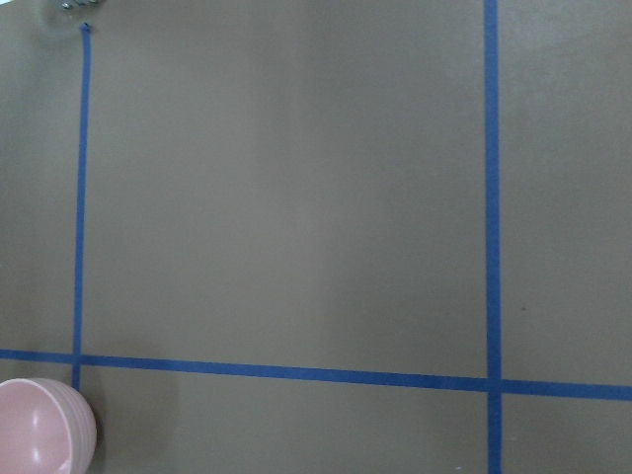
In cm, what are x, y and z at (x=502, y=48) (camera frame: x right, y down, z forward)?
(14.7, -14.7, 35.9)

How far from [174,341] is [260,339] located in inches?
3.00

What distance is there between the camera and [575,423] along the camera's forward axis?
0.332 meters

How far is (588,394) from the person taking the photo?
332 mm

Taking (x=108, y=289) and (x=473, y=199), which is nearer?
(x=473, y=199)

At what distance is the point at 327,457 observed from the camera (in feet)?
1.184

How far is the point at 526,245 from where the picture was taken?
0.346 m

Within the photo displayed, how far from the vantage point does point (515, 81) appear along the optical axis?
355 mm

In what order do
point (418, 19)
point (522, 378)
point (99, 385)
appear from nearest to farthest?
1. point (522, 378)
2. point (418, 19)
3. point (99, 385)

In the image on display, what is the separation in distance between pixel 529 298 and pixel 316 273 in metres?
0.164

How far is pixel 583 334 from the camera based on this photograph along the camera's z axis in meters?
0.335

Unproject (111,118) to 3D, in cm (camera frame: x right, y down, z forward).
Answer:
(-18.6, -10.7, 41.4)

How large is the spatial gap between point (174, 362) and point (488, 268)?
26.9 cm

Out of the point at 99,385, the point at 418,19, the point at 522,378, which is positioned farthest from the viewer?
the point at 99,385

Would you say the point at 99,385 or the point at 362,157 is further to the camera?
the point at 99,385

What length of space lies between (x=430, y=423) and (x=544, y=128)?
0.243 metres

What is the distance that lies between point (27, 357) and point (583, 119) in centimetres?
51.0

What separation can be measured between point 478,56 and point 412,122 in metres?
0.073

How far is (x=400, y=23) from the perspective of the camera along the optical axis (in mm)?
374

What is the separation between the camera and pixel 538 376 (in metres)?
0.339

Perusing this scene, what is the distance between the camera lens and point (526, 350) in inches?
13.43

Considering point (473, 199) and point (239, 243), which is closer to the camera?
point (473, 199)

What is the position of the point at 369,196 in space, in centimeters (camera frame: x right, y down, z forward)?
(4.3, -3.2, 36.9)
